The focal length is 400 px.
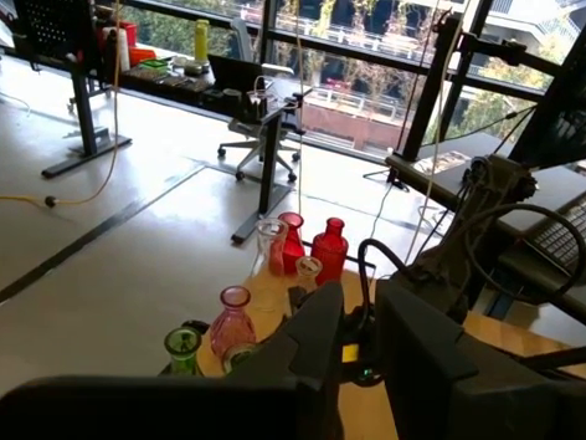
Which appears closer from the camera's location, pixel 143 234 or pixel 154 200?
pixel 143 234

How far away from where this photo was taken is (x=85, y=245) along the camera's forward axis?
7.183 feet

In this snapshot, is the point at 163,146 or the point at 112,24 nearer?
the point at 112,24

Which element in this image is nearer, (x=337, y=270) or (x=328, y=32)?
(x=337, y=270)

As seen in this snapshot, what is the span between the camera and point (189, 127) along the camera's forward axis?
11.991 ft

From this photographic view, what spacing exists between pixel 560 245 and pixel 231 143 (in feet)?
8.766

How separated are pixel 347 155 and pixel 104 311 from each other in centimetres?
242.7

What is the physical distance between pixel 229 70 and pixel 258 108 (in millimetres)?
413

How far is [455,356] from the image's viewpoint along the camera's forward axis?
0.207ft

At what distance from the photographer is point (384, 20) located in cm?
308.7

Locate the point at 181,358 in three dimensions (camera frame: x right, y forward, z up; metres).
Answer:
(-0.110, 0.406, -0.138)

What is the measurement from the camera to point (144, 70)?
2.234m

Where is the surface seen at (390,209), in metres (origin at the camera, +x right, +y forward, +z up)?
(0.728, 2.951, 0.078)

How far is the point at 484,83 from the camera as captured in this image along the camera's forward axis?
3.053 m

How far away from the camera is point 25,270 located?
1.988 metres

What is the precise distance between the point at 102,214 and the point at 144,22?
2.106 metres

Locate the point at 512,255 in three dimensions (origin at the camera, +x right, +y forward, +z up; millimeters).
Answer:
(567, 998, -91)

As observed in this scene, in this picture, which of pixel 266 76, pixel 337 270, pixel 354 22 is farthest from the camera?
pixel 354 22

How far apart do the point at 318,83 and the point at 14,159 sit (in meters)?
2.331

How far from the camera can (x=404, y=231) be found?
2.714 metres

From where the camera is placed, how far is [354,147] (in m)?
3.650

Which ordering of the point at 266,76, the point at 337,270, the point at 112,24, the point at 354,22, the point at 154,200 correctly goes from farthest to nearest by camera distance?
the point at 354,22
the point at 154,200
the point at 266,76
the point at 112,24
the point at 337,270

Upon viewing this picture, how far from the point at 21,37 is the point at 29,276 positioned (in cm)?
121.6
